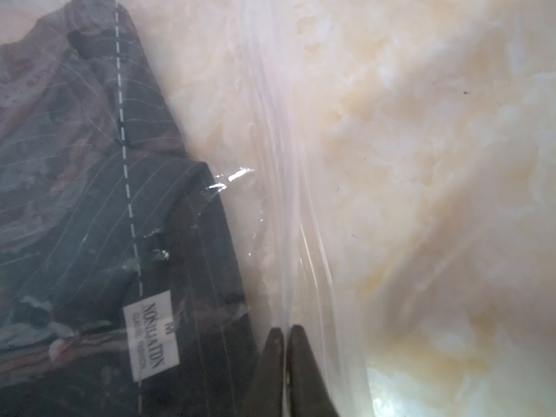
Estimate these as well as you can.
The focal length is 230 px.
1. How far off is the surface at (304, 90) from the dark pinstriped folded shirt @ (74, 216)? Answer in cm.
13.8 centimeters
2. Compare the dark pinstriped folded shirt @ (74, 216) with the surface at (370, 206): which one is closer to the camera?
the dark pinstriped folded shirt @ (74, 216)
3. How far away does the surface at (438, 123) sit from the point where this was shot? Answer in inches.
5.4 inches
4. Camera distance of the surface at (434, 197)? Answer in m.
0.129 meters
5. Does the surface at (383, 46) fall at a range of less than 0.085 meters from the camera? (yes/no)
no
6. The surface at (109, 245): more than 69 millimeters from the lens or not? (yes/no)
yes
